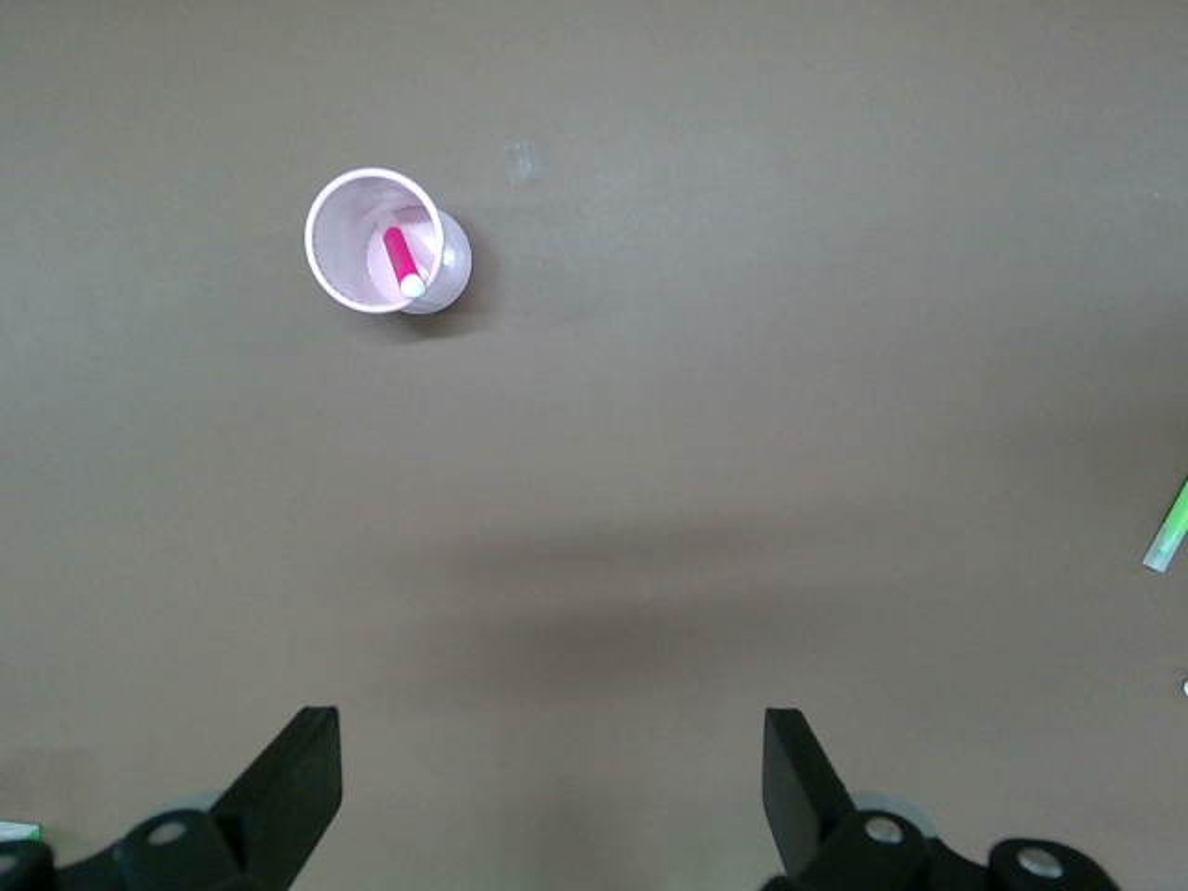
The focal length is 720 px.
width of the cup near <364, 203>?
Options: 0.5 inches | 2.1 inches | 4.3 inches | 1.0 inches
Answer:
4.3 inches
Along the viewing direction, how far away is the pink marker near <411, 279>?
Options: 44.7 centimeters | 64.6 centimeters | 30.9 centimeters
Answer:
44.7 centimeters
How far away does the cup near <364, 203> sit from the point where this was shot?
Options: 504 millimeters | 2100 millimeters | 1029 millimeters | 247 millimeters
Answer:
504 millimeters
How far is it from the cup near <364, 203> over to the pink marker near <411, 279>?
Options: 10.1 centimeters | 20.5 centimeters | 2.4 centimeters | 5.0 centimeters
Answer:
10.1 centimeters
